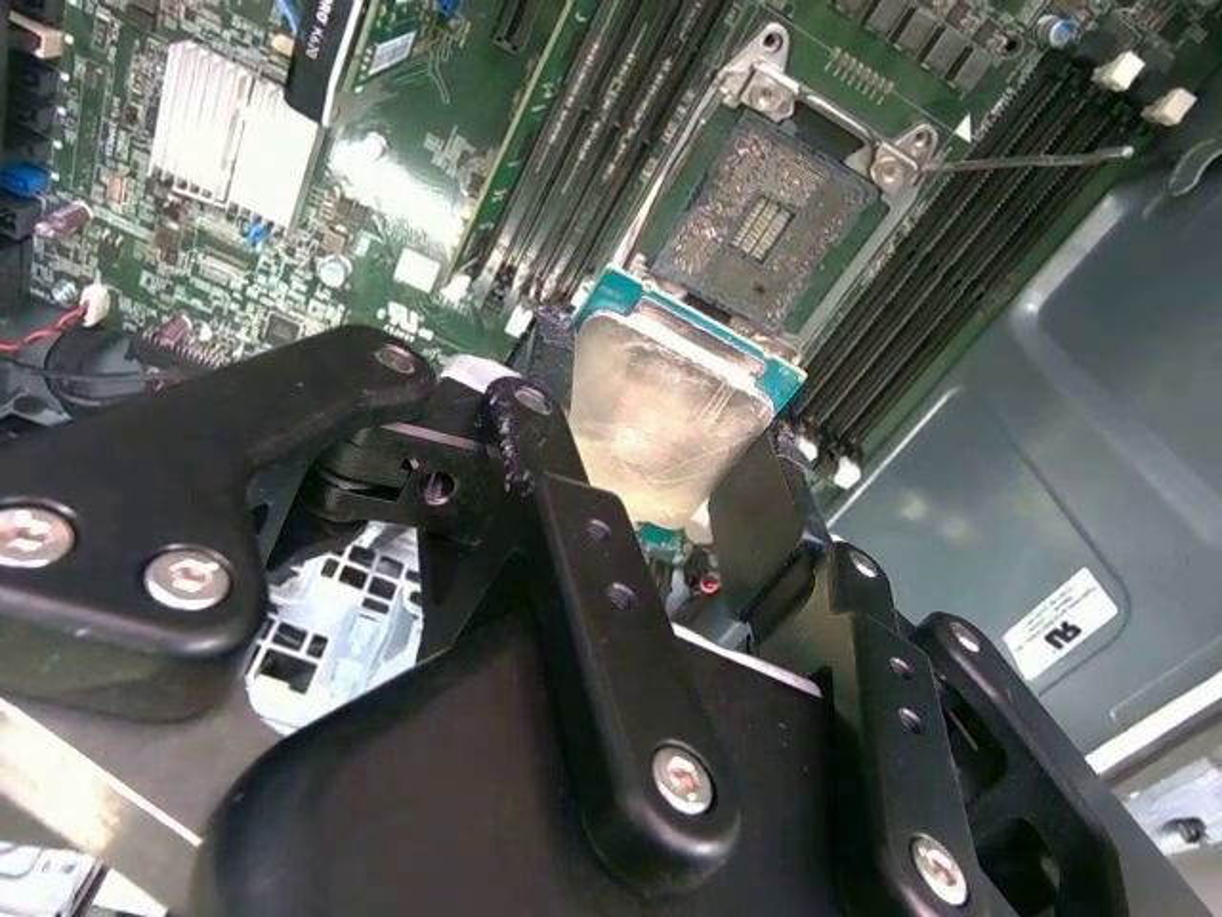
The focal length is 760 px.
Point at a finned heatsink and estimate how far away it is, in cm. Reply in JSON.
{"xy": [231, 144], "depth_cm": 22.8}
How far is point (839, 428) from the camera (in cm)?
28.8
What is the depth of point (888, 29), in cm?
21.3
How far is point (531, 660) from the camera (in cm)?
7.4
